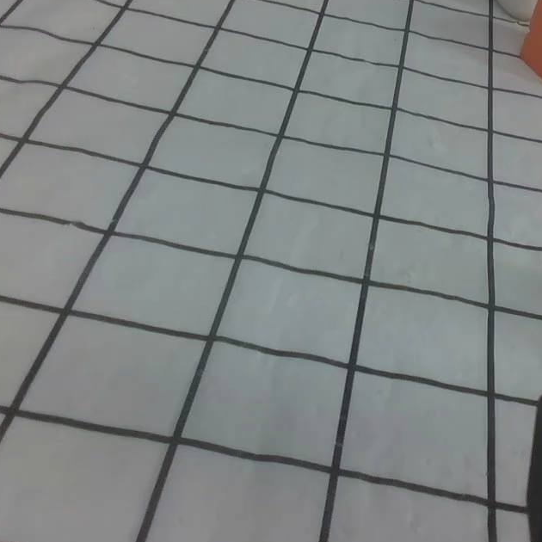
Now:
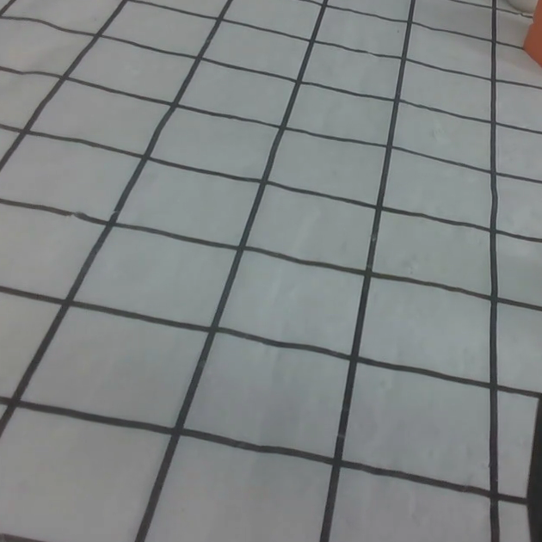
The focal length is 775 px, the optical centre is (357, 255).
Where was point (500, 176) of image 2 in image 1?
[497, 185]
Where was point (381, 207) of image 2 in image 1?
[379, 216]
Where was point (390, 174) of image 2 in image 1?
[387, 182]
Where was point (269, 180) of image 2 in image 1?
[267, 188]
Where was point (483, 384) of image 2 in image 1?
[480, 392]
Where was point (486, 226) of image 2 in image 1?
[483, 235]
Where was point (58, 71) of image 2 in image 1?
[57, 80]
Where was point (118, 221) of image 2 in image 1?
[116, 230]
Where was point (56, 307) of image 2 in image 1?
[54, 316]
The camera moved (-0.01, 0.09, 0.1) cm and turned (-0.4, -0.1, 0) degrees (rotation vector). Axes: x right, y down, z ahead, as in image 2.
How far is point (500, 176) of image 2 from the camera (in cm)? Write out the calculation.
Match in image 1: (497, 185)
Lens distortion: small
Corrected for the turn = (497, 185) rotated by (0.4, 0.1, 0) degrees = (498, 180)
Parallax in y = 180 - 176 = 4 px, too small to triangulate
Depth by eye: about 35.5 cm
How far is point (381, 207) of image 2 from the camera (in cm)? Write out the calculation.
Match in image 1: (379, 216)
Lens distortion: small
Corrected for the turn = (379, 216) rotated by (0.4, 0.1, 0) degrees = (380, 211)
Parallax in y = 211 - 207 = 4 px, too small to triangulate
Depth by eye: about 32.6 cm
